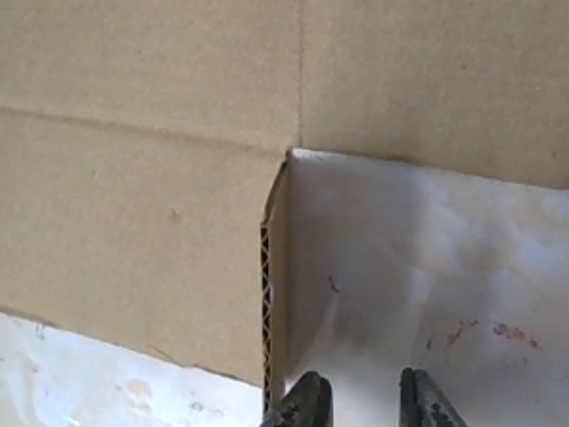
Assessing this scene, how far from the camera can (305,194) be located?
0.151 m

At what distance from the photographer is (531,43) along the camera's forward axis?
0.403 feet

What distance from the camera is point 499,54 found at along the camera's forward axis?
0.126m

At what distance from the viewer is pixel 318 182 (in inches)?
5.89

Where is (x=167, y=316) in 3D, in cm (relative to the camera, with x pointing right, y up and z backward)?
(-2.4, -2.2, -17.8)

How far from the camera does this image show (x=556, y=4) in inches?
4.71

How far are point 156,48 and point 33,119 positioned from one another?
39 millimetres

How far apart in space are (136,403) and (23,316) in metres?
0.036

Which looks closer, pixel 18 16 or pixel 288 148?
pixel 288 148

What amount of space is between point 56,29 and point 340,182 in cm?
6.9

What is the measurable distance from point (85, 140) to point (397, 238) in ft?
0.238

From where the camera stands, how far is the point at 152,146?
16.9 centimetres

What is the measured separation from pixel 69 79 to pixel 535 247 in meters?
0.101

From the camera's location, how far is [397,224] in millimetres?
142

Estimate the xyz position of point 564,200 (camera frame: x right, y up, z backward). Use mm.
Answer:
(44, 2, -125)

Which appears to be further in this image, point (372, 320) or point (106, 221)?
point (106, 221)

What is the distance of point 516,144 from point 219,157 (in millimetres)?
58

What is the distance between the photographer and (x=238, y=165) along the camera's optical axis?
0.158 m

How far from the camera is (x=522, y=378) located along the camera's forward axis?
0.445 feet

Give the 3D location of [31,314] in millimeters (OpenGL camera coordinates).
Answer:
(-59, -24, -202)
